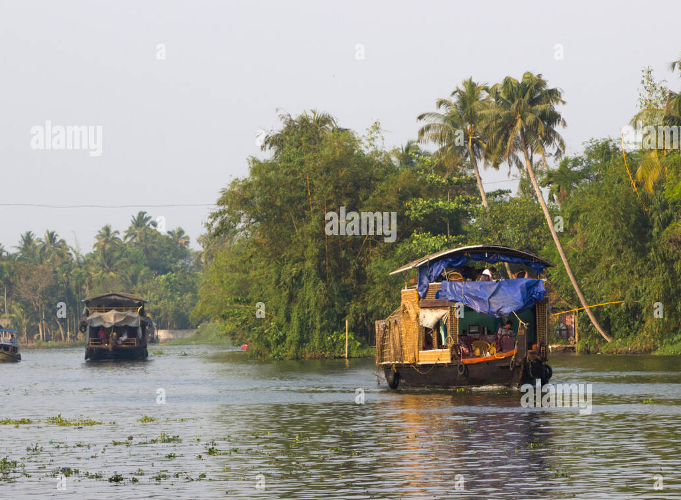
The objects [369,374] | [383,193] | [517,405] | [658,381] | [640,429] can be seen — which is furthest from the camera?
[383,193]

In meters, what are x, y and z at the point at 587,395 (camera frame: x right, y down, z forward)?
(7.81, 4.60, 31.95)

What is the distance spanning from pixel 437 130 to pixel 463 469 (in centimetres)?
5498

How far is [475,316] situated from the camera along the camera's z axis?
118ft

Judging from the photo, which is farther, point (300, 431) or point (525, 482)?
point (300, 431)

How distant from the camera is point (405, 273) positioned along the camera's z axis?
60428 mm

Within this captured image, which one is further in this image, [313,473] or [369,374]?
[369,374]

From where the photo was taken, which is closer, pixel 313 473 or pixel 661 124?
pixel 313 473

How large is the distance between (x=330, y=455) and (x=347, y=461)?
1.04 metres

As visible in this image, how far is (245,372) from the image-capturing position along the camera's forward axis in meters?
53.1

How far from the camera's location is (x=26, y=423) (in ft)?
87.9

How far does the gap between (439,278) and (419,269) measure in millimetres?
1138

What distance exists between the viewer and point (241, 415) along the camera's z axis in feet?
92.9

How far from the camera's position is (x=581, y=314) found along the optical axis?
63315 mm

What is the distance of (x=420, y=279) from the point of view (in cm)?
3651

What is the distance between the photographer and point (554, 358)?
5826cm

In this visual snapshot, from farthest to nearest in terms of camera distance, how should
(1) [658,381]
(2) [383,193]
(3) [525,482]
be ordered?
(2) [383,193] > (1) [658,381] > (3) [525,482]

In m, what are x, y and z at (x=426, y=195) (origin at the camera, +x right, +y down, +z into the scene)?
(5.86, -3.70, 68.92)

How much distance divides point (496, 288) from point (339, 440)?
12711 millimetres

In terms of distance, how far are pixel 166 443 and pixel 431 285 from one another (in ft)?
52.1

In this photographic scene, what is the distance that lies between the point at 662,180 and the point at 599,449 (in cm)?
4269

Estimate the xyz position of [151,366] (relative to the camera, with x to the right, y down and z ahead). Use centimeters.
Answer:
(-1193, 737, 6427)

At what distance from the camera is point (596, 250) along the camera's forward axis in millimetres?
61608
